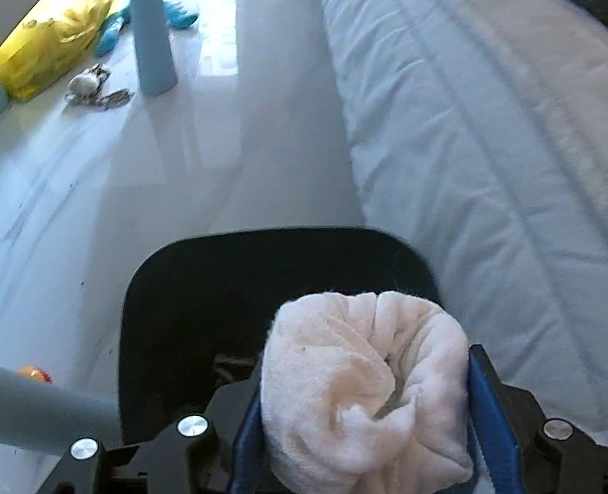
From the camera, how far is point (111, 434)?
0.353 m.

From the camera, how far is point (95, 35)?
0.756 m.

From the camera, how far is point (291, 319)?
0.099 m.

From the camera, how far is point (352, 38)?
0.402 m.

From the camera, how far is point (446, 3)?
0.235 m.

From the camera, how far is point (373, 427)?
0.073 m.

